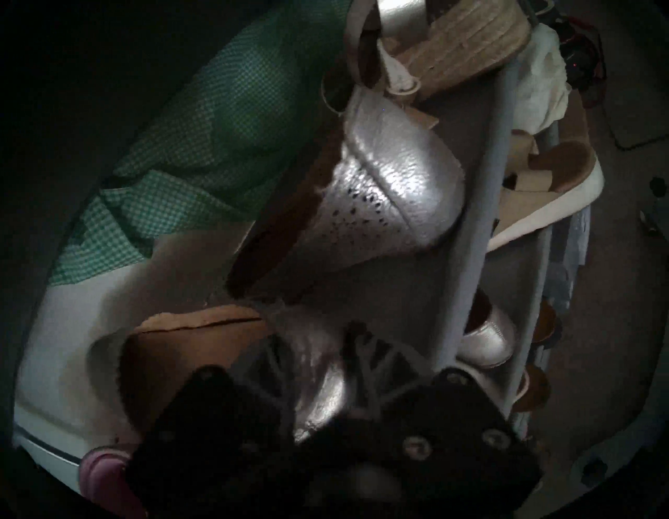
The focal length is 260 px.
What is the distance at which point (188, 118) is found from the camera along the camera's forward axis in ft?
0.81

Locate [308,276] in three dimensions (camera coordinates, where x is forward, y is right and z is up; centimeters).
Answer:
(15.2, -1.4, -1.1)

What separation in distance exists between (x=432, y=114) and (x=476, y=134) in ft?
0.16

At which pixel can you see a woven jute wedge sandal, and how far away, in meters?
(453, 40), 0.138 meters

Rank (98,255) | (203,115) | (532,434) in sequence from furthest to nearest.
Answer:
1. (532,434)
2. (203,115)
3. (98,255)

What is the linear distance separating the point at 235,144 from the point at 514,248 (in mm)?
338

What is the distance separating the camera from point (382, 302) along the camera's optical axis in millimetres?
127

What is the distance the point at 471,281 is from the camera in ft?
0.34

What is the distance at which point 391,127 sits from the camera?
9.6 cm

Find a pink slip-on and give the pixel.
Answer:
(101, 471)

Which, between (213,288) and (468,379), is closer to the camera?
(468,379)

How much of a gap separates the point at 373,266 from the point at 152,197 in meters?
0.23

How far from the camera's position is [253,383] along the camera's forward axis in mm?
78

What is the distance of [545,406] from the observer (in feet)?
1.65

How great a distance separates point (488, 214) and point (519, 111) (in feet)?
0.95

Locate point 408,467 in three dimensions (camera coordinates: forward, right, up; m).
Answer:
(0.049, 0.017, -0.046)

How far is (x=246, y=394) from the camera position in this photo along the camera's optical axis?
73 mm

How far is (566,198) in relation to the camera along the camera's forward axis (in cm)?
20.5

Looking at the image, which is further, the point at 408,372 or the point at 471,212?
the point at 471,212
